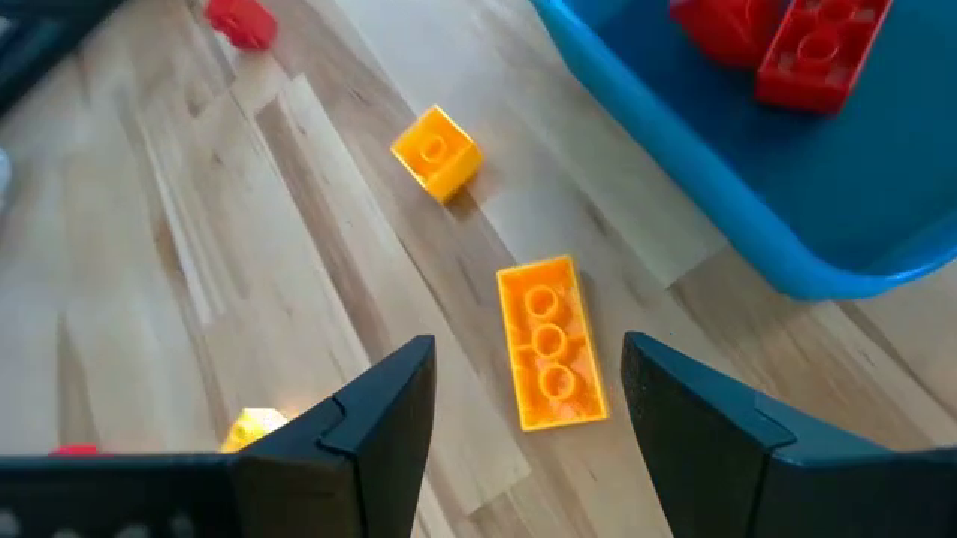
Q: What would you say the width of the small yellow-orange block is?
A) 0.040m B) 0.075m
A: A
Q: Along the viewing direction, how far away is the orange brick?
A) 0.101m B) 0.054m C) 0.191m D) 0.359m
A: C
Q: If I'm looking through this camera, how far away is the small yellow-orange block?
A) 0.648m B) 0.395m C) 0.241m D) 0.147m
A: C
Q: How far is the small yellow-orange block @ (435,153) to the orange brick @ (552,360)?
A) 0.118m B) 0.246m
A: A
